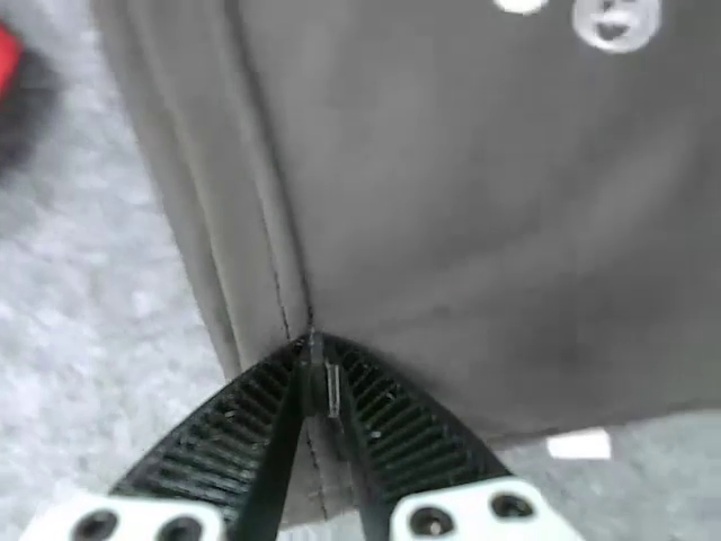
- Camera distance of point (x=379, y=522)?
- Somewhere near 7.6 cm.
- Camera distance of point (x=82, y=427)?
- Somewhere near 13.7 cm.
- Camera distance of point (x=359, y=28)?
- Somewhere near 11.2 cm.
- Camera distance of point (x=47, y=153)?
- Somewhere near 11.5 cm.
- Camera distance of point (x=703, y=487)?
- Somewhere near 14.8 cm.
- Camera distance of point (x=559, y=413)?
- Somewhere near 13.7 cm.
